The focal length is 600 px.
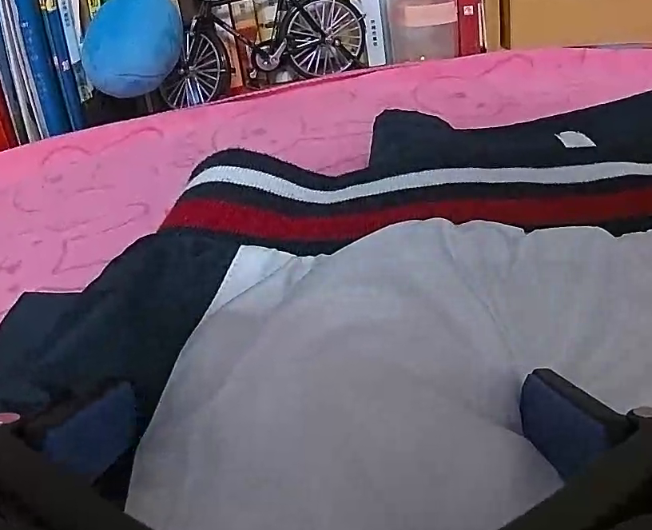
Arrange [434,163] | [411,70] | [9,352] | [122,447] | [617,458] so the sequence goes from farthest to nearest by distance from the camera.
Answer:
1. [411,70]
2. [434,163]
3. [9,352]
4. [122,447]
5. [617,458]

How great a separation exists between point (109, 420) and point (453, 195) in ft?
0.421

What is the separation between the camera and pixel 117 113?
384mm

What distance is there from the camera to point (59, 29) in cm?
35.2

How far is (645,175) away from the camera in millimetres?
195

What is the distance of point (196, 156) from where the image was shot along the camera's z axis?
0.321 m

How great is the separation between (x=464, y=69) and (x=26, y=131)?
1.009ft

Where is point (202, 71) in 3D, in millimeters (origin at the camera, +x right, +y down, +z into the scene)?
(-86, -134, 395)

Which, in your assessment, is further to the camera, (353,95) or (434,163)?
(353,95)

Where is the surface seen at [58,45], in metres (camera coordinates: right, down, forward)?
(-0.182, -0.147, 0.357)

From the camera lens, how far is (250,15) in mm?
397

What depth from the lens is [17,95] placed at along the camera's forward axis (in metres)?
0.364

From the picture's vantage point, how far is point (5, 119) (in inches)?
14.43

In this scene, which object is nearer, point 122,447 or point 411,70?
point 122,447

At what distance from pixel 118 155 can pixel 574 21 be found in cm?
33.5

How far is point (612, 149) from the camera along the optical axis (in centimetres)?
21.5

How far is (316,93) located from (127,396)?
0.966ft

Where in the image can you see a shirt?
(493, 298)
